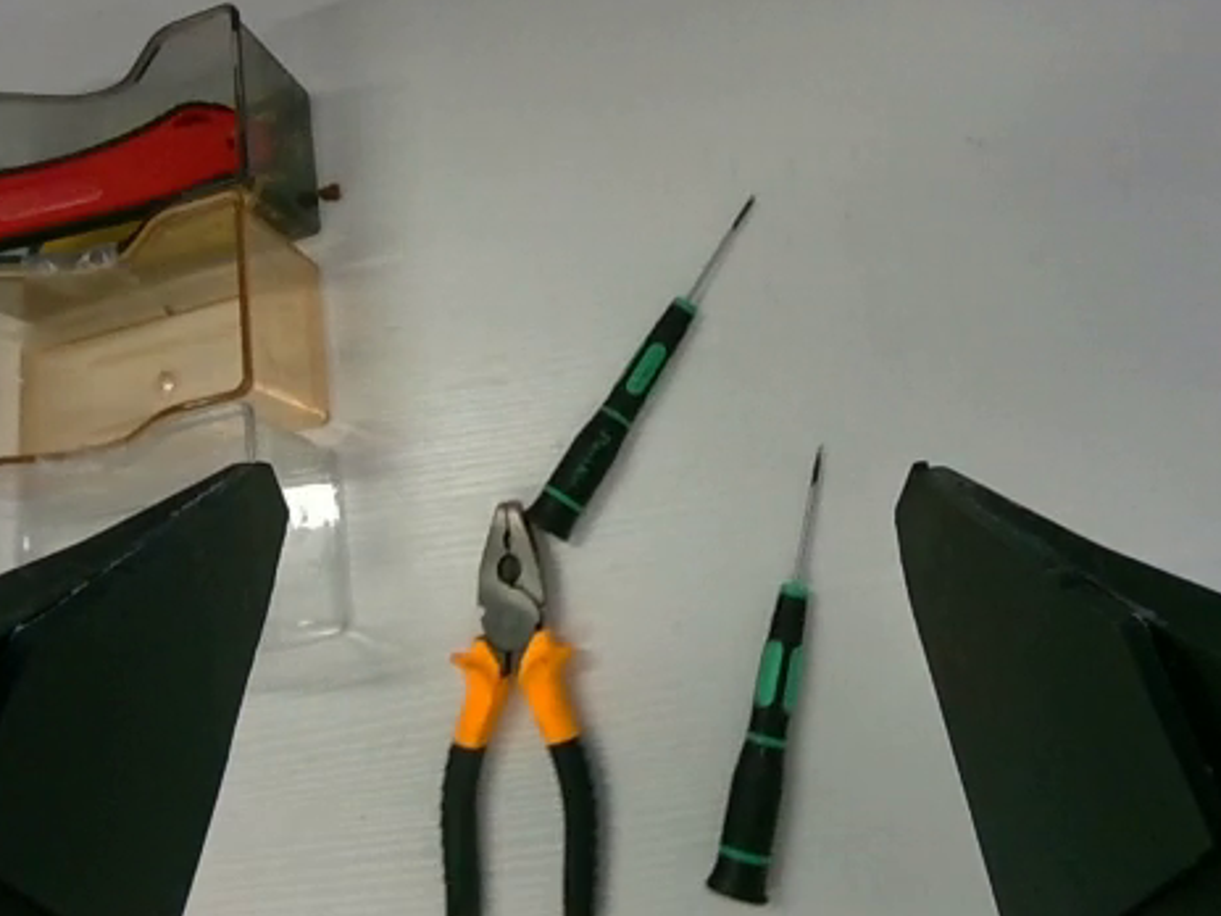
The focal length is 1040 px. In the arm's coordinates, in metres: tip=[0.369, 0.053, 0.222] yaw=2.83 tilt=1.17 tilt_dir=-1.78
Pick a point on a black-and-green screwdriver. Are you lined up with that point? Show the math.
Black-and-green screwdriver: pixel (588, 459)
Where the gripper would land, going straight down: (740, 594)
Gap right in the image ≈ -0.050 m
Gap up in the image ≈ 0.047 m
Image right, in the arm's axes = (cos(yaw), sin(yaw)) = (cos(2.83), sin(2.83)) = (-0.952, 0.307)
Image up, in the arm's axes = (-sin(yaw), cos(yaw)) = (-0.307, -0.952)
Move = gap right · image right + gap up · image up = -0.050 · (-0.952, 0.307) + 0.047 · (-0.307, -0.952) = (0.033, -0.060) m
Target = tip + move = (0.369, 0.053) + (0.033, -0.060) = (0.402, -0.007) m
Length of the move = √(0.033² + (-0.060)²) = 0.068 m
Lined up (within 0.02 m)? 0.068 ≥ 0.02, so no
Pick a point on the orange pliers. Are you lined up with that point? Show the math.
Orange pliers: pixel (519, 651)
Where the gripper would land, going straight down: (740, 594)
Gap right in the image ≈ -0.077 m
Gap up in the image ≈ -0.019 m
Image right, in the arm's axes = (cos(yaw), sin(yaw)) = (cos(2.83), sin(2.83)) = (-0.952, 0.307)
Image up, in the arm's axes = (-sin(yaw), cos(yaw)) = (-0.307, -0.952)
Move = gap right · image right + gap up · image up = -0.077 · (-0.952, 0.307) + (-0.019) · (-0.307, -0.952) = (0.079, -0.006) m
Target = tip + move = (0.369, 0.053) + (0.079, -0.006) = (0.448, 0.047) m
Length of the move = √(0.079² + (-0.006)²) = 0.079 m
Lined up (within 0.02 m)? 0.079 ≥ 0.02, so no
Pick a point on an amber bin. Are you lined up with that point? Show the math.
Amber bin: pixel (46, 359)
Where the gripper would land, going straight down: (740, 594)
Gap right in the image ≈ -0.303 m
Gap up in the image ≈ 0.107 m
Image right, in the arm's axes = (cos(yaw), sin(yaw)) = (cos(2.83), sin(2.83)) = (-0.952, 0.307)
Image up, in the arm's axes = (-sin(yaw), cos(yaw)) = (-0.307, -0.952)
Move = gap right · image right + gap up · image up = -0.303 · (-0.952, 0.307) + 0.107 · (-0.307, -0.952) = (0.256, -0.195) m
Target = tip + move = (0.369, 0.053) + (0.256, -0.195) = (0.625, -0.142) m
Length of the move = √(0.256² + (-0.195)²) = 0.322 m
Lined up (within 0.02 m)? 0.322 ≥ 0.02, so no
